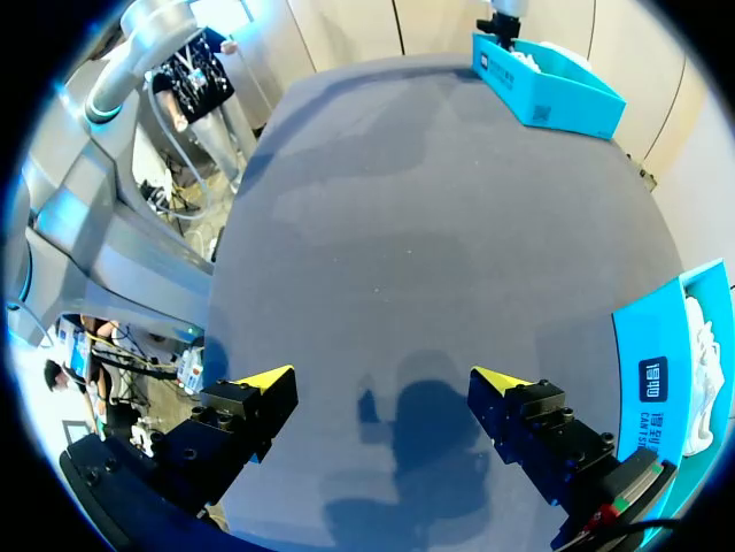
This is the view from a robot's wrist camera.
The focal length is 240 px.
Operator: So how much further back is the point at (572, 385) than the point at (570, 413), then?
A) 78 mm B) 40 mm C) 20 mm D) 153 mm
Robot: D) 153 mm
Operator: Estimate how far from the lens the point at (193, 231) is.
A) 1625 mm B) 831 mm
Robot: A) 1625 mm
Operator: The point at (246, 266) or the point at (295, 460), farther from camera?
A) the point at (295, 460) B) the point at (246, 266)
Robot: B) the point at (246, 266)
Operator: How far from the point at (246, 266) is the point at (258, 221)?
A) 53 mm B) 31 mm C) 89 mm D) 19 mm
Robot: C) 89 mm
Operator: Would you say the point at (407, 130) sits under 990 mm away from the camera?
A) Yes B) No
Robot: A) Yes
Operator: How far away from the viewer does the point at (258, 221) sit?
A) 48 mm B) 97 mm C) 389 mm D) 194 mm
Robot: C) 389 mm
